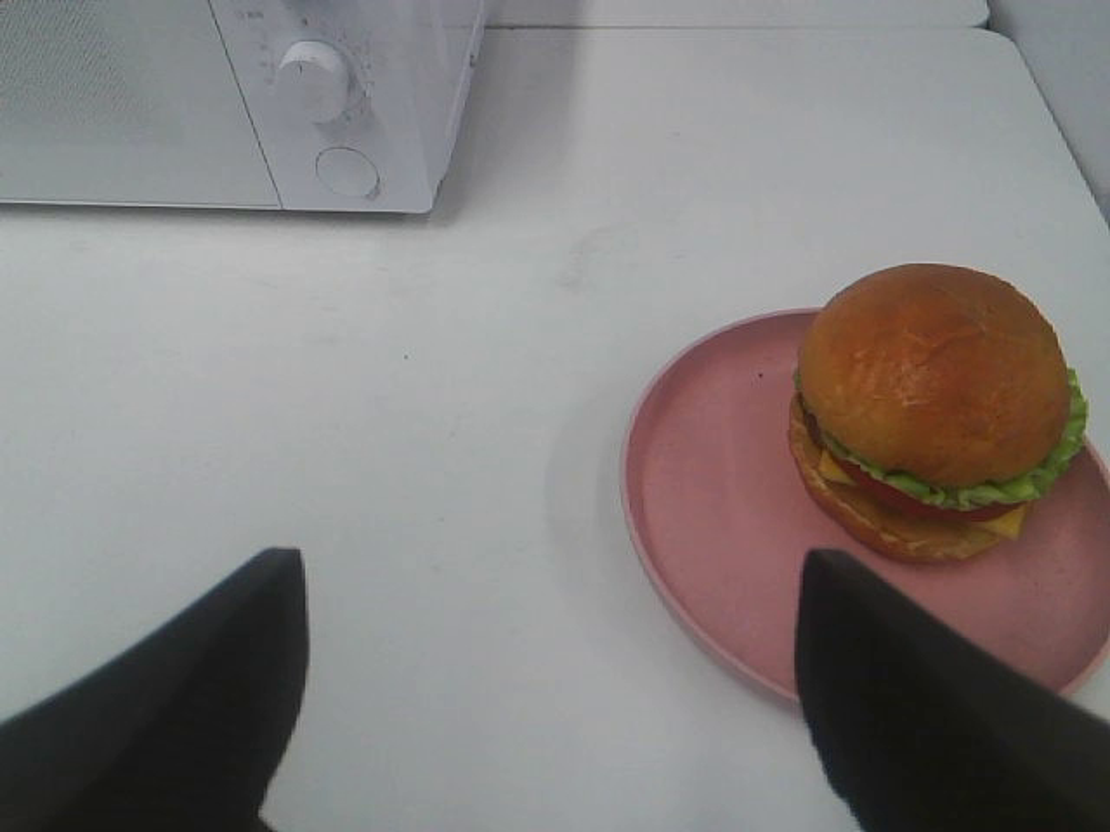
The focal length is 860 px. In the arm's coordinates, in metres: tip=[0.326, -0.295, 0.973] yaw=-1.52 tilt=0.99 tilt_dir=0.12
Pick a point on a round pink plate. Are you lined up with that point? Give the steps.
Round pink plate: at (711, 522)
Where the gripper would land if lowered straight down: below the picture
Offset right in the picture ≈ 0.053 m
Offset up in the picture ≈ 0.131 m
Picture right, in the arm's axes = (cos(yaw), sin(yaw)) = (cos(-1.52), sin(-1.52)) = (0.051, -0.999)
Picture up, in the arm's axes = (-sin(yaw), cos(yaw)) = (0.999, 0.051)
Move = offset right × picture right + offset up × picture up = 0.053 × (0.051, -0.999) + 0.131 × (0.999, 0.051) = (0.134, -0.046) m
Goal = tip + move = (0.326, -0.295) + (0.134, -0.046) = (0.460, -0.341) m
Length of the move = √(0.134² + (-0.046)²) = 0.142 m
Lined up (within 0.02 m)? 0.142 ≥ 0.02, so no
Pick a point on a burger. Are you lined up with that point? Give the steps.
Burger: at (932, 408)
Where the gripper would land if lowered straight down: below the picture
Offset right in the picture ≈ 0.127 m
Offset up in the picture ≈ 0.134 m
Picture right, in the arm's axes = (cos(yaw), sin(yaw)) = (cos(-1.52), sin(-1.52)) = (0.051, -0.999)
Picture up, in the arm's axes = (-sin(yaw), cos(yaw)) = (0.999, 0.051)
Move = offset right × picture right + offset up × picture up = 0.127 × (0.051, -0.999) + 0.134 × (0.999, 0.051) = (0.140, -0.120) m
Goal = tip + move = (0.326, -0.295) + (0.140, -0.120) = (0.466, -0.415) m
Length of the move = √(0.140² + (-0.120)²) = 0.184 m
Lined up (within 0.02 m)? 0.184 ≥ 0.02, so no
